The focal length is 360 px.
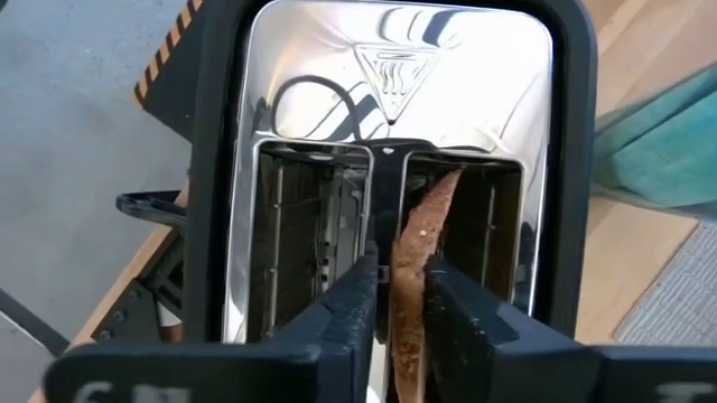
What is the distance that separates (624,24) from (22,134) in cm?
151.4

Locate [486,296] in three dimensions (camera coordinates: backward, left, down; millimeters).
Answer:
(-77, -27, 19)

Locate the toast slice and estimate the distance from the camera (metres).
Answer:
[417, 280], 0.097 metres

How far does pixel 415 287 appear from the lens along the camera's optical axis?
97mm

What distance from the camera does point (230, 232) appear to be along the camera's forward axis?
0.364 feet

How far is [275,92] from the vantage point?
107 millimetres

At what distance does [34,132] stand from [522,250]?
4.878 feet

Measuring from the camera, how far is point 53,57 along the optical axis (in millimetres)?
1100

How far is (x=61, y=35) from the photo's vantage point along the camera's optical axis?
1.096 meters

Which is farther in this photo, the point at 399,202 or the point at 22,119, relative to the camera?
the point at 22,119

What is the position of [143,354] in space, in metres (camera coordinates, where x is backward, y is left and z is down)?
(-0.035, 0.021, 0.015)

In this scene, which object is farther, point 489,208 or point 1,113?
point 1,113

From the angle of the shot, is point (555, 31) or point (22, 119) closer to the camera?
point (555, 31)

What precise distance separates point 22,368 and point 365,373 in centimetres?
149.9

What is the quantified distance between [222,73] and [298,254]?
6.4cm

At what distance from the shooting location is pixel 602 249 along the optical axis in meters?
0.285

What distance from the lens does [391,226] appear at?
4.13 inches

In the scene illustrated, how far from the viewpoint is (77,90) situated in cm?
110.1
